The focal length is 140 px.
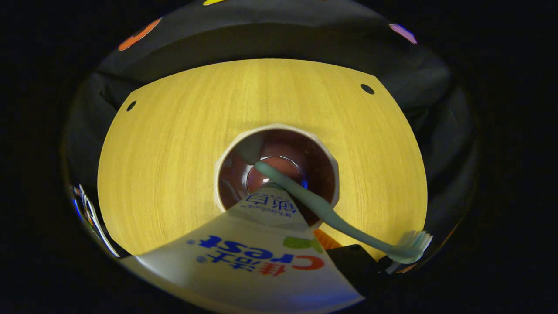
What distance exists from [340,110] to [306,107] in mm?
85

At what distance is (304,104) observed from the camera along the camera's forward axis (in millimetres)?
283

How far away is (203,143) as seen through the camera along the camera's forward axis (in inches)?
9.82

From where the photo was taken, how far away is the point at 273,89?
29.3cm

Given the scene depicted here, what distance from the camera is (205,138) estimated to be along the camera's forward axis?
0.253 metres

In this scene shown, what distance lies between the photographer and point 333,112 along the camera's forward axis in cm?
27.9

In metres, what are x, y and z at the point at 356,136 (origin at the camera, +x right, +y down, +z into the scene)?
(0.171, -0.059, 0.262)

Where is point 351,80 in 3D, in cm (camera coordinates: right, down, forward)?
(23.1, -28.8, 32.2)

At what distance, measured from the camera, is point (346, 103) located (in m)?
0.290

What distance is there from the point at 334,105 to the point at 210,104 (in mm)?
293

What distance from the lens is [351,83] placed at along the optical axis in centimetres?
31.6

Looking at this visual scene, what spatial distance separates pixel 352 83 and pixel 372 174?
308mm

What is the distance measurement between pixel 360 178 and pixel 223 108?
1.080 ft

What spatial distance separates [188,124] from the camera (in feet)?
0.860

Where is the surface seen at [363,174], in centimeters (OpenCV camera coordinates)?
(17.0, 2.9, 23.6)

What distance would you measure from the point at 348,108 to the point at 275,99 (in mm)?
178

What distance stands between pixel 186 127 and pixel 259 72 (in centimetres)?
25.1

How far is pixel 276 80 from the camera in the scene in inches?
11.93
